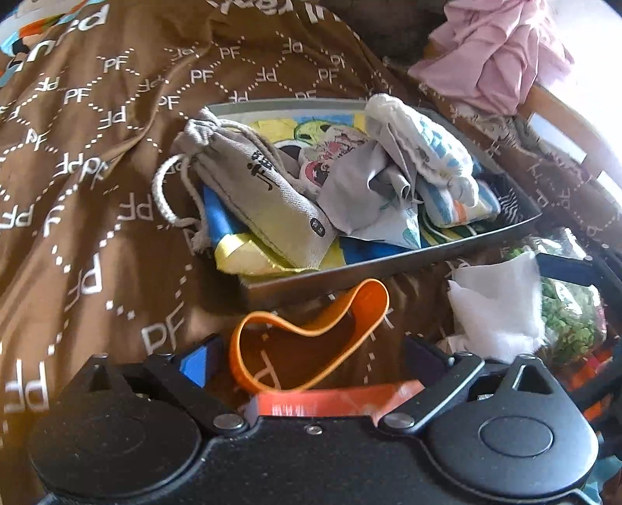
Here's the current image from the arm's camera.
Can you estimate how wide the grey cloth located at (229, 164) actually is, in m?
0.042 m
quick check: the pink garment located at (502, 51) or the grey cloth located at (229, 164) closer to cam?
The grey cloth
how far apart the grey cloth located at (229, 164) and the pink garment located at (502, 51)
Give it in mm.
556 mm
